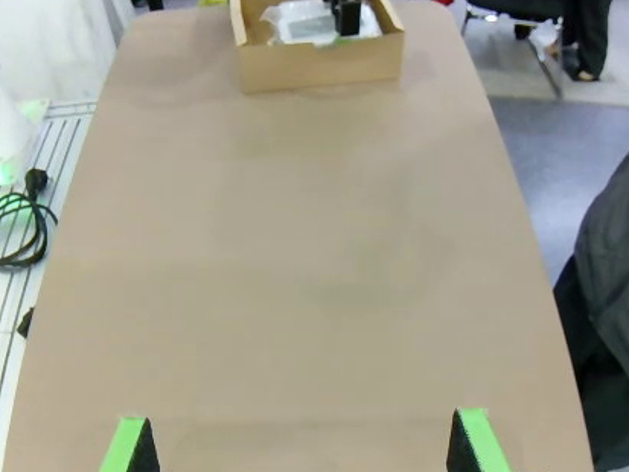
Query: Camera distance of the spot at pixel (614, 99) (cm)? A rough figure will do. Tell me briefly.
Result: In camera coordinates, the spot at pixel (614, 99) has a depth of 228cm.
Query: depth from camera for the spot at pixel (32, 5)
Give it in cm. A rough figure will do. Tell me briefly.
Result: Looking through the camera, the spot at pixel (32, 5) is about 172cm away.
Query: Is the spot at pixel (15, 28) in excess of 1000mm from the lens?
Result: Yep
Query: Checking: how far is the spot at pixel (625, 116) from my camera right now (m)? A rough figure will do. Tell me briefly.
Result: The spot at pixel (625, 116) is at a depth of 2.21m.
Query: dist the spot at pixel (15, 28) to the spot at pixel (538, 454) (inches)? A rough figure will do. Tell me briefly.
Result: The distance separating the spot at pixel (15, 28) and the spot at pixel (538, 454) is roughly 83in.
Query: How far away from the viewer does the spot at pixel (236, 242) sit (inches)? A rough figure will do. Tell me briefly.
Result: Seen from the camera, the spot at pixel (236, 242) lies at a depth of 25in.
